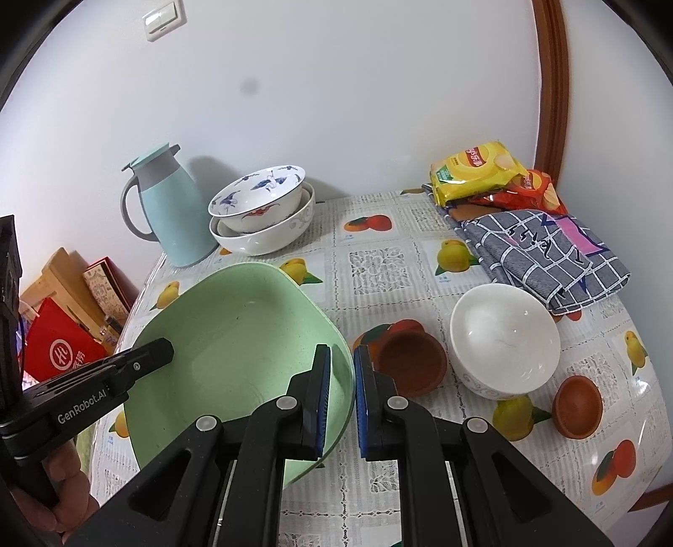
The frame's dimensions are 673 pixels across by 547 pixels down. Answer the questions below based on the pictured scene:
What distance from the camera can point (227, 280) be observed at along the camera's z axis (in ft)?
0.55

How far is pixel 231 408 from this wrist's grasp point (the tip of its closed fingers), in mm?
79

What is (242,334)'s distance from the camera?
16.1 cm

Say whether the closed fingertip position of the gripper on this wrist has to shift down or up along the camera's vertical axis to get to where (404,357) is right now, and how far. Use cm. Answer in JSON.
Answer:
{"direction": "down", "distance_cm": 3.3}

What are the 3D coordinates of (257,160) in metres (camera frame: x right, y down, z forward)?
(-0.171, -0.257, 0.464)

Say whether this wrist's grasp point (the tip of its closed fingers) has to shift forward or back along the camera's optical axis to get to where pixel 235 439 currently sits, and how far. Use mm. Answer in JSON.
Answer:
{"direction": "back", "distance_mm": 65}

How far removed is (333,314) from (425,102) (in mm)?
445

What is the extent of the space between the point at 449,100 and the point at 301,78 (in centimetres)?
29.3

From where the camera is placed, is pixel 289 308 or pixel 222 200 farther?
pixel 222 200

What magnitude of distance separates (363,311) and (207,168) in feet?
1.45

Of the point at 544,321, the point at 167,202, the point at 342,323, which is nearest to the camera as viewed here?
the point at 544,321

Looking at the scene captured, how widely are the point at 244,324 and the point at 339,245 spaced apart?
267 millimetres

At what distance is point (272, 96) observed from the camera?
37.5 centimetres

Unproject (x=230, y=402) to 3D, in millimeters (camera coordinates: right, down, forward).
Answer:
(-69, 72, 139)

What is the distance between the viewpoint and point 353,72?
1.163 ft

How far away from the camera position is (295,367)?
14.4 centimetres

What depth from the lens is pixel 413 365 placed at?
0.790 feet

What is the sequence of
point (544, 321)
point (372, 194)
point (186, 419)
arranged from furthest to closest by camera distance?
point (372, 194), point (544, 321), point (186, 419)

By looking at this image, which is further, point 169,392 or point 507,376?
point 507,376

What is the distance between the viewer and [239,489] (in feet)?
0.14

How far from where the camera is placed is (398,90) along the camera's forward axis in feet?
1.25

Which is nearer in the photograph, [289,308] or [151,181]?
[289,308]

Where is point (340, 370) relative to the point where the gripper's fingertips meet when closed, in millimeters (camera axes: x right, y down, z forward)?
(-2, 5, -6)

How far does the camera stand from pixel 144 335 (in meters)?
0.14

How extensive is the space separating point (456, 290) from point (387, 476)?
23.9cm

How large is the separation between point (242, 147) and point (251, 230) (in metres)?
0.21

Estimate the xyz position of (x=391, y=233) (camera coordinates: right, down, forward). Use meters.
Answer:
(0.081, -0.088, 0.415)
